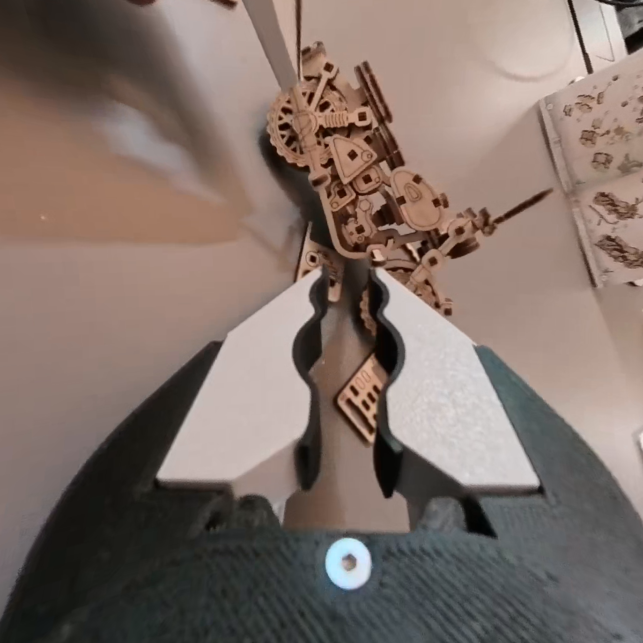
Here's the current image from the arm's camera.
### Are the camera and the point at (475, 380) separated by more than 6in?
no

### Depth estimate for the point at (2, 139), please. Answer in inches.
The camera is 4.6in from the point at (2, 139).

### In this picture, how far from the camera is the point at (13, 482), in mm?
The camera is 111mm from the point at (13, 482).

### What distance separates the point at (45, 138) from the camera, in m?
Roughly 0.122m from the viewpoint.

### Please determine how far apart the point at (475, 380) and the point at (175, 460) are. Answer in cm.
Around 6.2cm, point to point.

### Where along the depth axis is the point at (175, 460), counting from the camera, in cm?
7.0cm.

